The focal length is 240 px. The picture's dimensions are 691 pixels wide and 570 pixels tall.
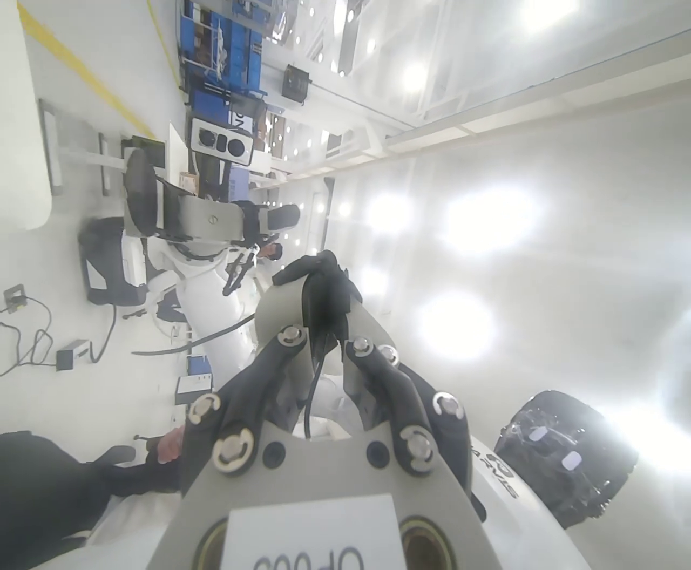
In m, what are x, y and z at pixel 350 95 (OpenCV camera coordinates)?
(0.388, -3.982, 5.103)

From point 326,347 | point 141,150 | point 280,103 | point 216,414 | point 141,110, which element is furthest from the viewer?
point 280,103

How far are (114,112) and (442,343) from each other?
17.004ft

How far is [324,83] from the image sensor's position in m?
4.89

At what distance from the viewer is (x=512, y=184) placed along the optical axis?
12.095 feet

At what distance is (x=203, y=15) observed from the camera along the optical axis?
3.92 metres

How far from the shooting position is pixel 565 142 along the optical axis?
3234 mm

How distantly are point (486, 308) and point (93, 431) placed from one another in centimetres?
488.2

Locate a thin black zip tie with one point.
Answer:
[310,397]

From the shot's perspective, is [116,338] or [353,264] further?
[353,264]

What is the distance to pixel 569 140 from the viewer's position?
3.20 meters

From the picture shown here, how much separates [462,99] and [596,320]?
156.44 inches

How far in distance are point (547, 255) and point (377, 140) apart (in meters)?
4.05

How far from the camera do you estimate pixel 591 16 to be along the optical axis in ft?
8.84

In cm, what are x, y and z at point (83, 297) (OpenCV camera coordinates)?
(-184.8, 10.7, 179.0)

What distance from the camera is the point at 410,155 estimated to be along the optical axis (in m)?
5.05

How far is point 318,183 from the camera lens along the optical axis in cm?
685.9

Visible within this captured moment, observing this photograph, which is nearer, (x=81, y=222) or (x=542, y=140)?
(x=81, y=222)
